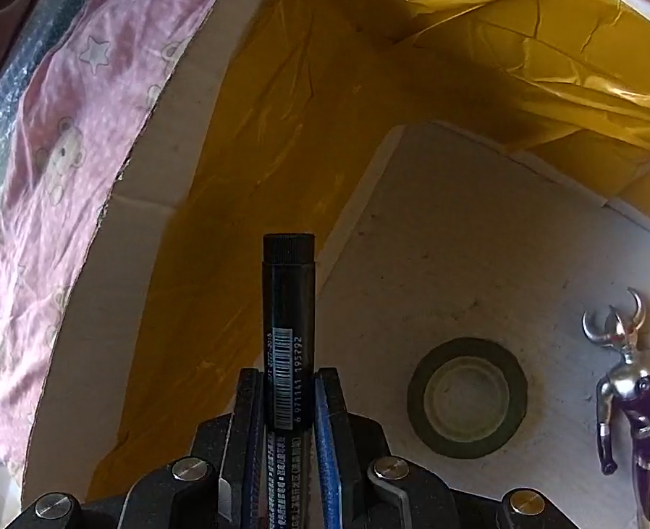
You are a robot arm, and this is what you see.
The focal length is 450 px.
What's the range from the camera to the point at (x=193, y=346) in inches? -> 5.7
Please tell me the depth of the point at (x=147, y=125) as seen from the camera. (in inches) -> 3.5
How far into the scene is the point at (x=362, y=406), counting from the camera in inches? -> 7.3
